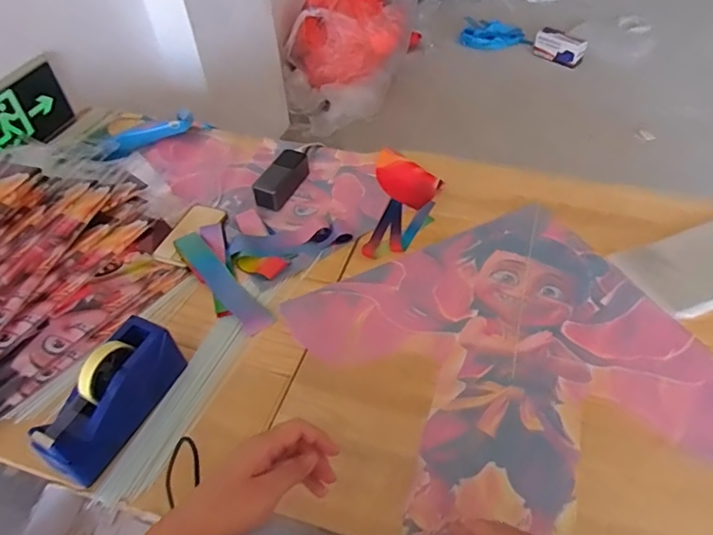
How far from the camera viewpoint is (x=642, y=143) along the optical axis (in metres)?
1.900

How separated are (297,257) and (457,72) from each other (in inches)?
64.81

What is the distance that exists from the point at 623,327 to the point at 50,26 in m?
1.207

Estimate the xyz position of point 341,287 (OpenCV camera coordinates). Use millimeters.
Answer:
(-25, 33, 875)

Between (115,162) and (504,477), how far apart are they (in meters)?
0.895

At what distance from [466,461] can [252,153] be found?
763mm

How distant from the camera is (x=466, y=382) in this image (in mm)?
752

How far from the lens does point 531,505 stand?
2.092ft

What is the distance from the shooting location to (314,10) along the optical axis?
194.2 cm

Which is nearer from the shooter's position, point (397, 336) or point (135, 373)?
point (135, 373)

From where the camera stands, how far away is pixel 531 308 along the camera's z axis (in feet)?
2.736

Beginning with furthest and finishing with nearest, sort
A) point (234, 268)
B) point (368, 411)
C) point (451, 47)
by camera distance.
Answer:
point (451, 47) > point (234, 268) > point (368, 411)

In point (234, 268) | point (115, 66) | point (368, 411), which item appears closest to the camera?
point (368, 411)

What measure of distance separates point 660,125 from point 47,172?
6.452 feet

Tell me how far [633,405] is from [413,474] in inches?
12.57

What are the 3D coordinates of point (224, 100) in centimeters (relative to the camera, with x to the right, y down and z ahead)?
(-40.9, -51.6, 164.5)

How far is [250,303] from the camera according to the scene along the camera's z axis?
2.795 ft

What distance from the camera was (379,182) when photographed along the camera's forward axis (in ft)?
3.406

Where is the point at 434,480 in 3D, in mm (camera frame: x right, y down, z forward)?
(97, 267, 664)

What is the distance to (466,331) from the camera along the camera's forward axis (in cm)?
80.8

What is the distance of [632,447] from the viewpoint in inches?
26.42

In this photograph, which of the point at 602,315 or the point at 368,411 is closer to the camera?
the point at 368,411

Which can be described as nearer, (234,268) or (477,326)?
(477,326)
